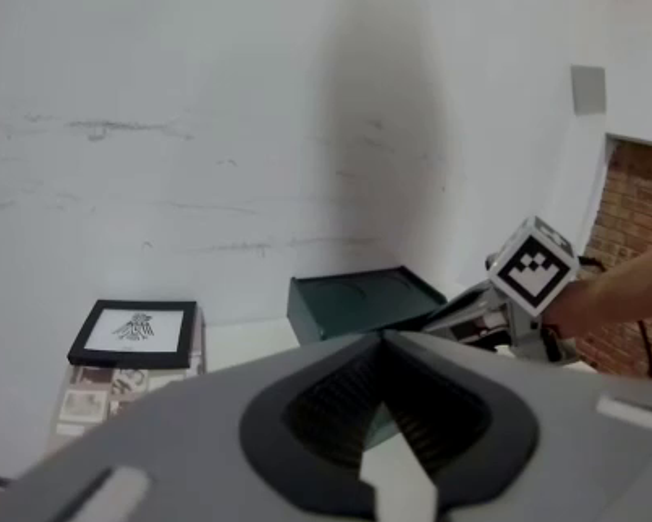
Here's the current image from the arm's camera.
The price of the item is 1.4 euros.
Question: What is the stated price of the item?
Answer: 1.4 euros.

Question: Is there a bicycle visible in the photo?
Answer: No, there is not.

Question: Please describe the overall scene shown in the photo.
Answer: The view looks past a grey device with dark gripper jaws towards a scuffed white wall. A black-framed picture and a dark green box-like object are near the wall, while on the right a person's arm reaches towards a device bearing a black-and-white patterned cube. A section of brick wall is also visible at the right edge.

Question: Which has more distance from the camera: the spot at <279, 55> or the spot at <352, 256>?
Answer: The spot at <352, 256>

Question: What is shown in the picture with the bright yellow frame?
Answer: The frame is black, not yellow; it shows a dark, bird-like drawing on white.

